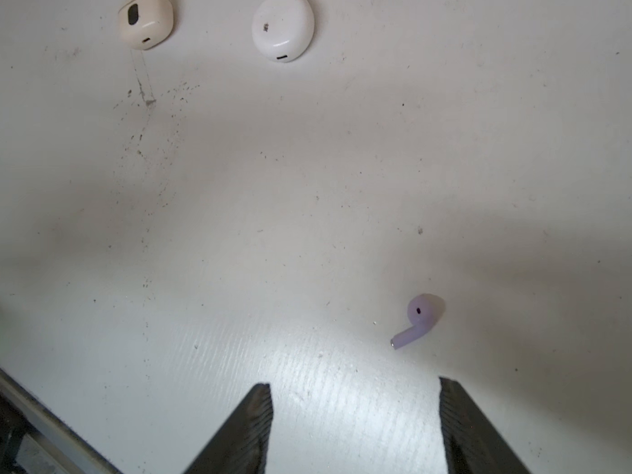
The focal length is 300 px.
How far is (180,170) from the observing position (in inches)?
10.64

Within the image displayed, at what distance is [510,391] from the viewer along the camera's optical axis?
0.150 m

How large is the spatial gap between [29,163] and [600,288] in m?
0.508

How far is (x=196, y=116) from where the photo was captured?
0.272m

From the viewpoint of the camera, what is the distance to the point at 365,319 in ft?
0.615

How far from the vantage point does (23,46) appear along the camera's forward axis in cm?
40.5

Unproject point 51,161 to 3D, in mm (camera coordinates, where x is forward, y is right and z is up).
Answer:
(346, -269, 73)

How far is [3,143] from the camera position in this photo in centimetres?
38.8

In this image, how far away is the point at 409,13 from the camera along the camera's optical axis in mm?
204

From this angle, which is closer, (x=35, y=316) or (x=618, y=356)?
(x=618, y=356)

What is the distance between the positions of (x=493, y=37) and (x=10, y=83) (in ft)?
1.727

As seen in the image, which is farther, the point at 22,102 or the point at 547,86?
the point at 22,102

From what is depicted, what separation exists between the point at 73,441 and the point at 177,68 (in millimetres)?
305

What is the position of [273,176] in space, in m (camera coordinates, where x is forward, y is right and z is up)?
(0.230, -0.029, 0.043)

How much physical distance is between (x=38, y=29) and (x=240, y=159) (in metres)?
0.357

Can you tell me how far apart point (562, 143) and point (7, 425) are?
0.464 metres

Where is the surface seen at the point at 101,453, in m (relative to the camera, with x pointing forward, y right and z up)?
(0.261, -0.163, -0.155)

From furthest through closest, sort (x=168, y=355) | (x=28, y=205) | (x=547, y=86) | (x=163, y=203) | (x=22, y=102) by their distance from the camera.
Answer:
(x=22, y=102), (x=28, y=205), (x=163, y=203), (x=168, y=355), (x=547, y=86)

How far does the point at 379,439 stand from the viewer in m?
0.175

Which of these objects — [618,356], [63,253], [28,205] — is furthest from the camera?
[28,205]

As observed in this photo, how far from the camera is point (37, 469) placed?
0.932 feet

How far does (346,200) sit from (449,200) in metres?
0.066

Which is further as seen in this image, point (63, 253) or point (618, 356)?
point (63, 253)
